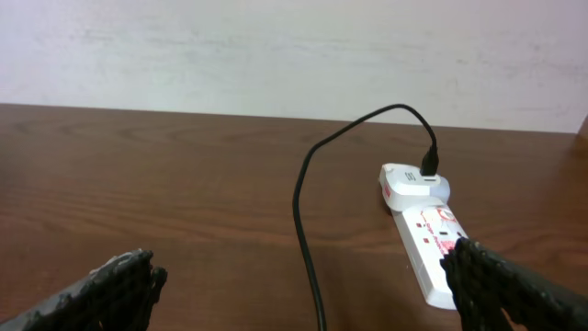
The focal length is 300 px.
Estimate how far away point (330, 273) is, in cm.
29.1
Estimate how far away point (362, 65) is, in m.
0.56
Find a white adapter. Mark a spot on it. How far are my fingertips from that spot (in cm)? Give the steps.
Where the fingertips would meet: at (290, 273), depth ≈ 9.5 cm
White adapter: at (415, 193), depth ≈ 34.9 cm
Ahead = object depth − fingertip depth = 34.9 − 9.5 = 25.4 cm
Right of the fingertips ≈ 14.6 cm
Down from the fingertips ≈ 0.0 cm
Straight-line distance = √(ahead² + right² + down²) = √(25.4² + 14.6² + 0.0²) = 29.3 cm
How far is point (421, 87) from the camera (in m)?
0.57
